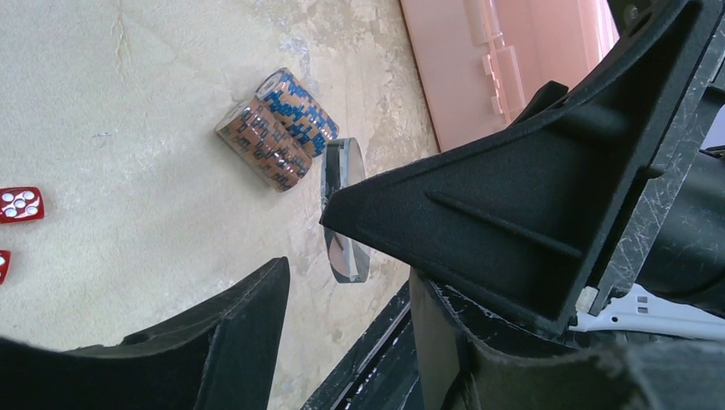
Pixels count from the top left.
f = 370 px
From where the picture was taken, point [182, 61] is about 26.5 centimeters away.
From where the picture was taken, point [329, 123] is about 31.5 centimeters away.
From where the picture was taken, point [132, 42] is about 24.1 centimeters away.
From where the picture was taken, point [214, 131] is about 27.9 centimeters away.
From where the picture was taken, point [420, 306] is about 11.8 centimeters away.
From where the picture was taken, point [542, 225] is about 11.5 centimeters away.
